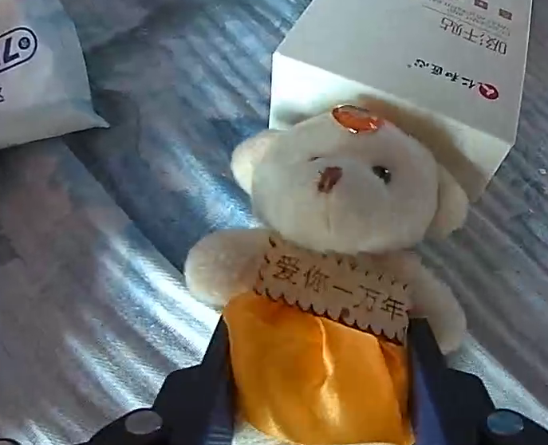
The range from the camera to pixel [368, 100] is 13.4 cm.
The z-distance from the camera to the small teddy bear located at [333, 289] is 11.0 cm.
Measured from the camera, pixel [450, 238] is 14.8 cm away.
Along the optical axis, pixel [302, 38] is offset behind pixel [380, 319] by 3.2 cm.
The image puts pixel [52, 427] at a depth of 11.7 cm.
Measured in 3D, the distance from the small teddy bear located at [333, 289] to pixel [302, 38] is 7.7 cm.
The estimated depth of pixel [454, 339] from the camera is 11.8 cm.
